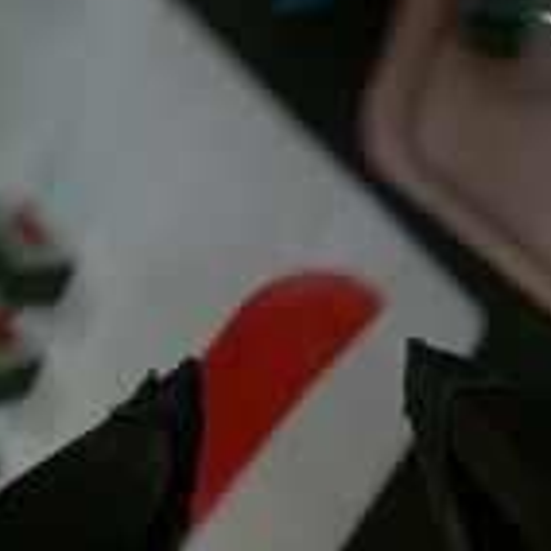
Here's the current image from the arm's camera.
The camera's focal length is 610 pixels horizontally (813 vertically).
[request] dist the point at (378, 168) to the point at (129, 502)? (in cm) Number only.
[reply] 17.6
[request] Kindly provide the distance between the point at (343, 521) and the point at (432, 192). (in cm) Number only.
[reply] 10.9
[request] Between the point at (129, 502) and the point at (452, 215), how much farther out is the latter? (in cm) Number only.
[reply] 13.7
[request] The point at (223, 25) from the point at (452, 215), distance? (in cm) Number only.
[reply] 11.5
